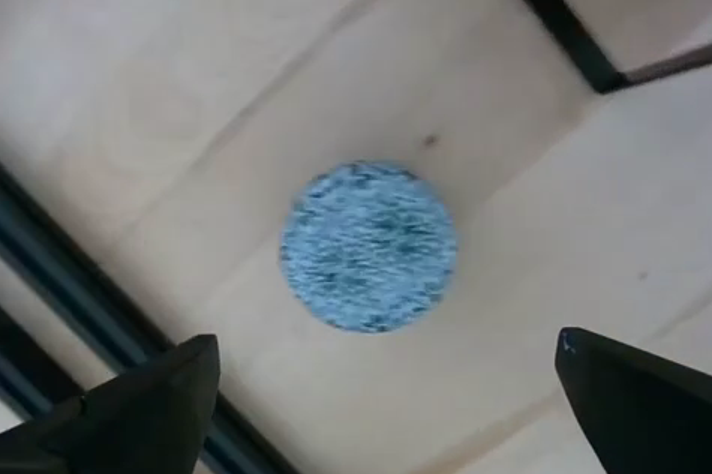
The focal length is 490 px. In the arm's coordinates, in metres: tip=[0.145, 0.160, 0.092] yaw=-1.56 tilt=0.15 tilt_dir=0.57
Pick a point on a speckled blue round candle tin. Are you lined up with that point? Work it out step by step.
Speckled blue round candle tin: at (369, 248)
Spot straight below the gripper: (383, 277)
Error right in the picture ≈ -0.006 m
Error up in the picture ≈ 0.011 m
Picture right, in the arm's axes = (cos(yaw), sin(yaw)) = (cos(-1.56), sin(-1.56)) = (0.011, -1.000)
Picture up, in the arm's axes = (-sin(yaw), cos(yaw)) = (1.000, 0.011)
Move = error right * picture right + error up * picture up = -0.006 * (0.011, -1.000) + 0.011 * (1.000, 0.011) = (0.011, 0.006) m
Goal = tip + move = (0.145, 0.160) + (0.011, 0.006) = (0.156, 0.166) m
Length of the move = sqrt(0.011^2 + 0.006^2) = 0.013 m
Lined up (within 0.02 m)? 0.013 < 0.02, so yes
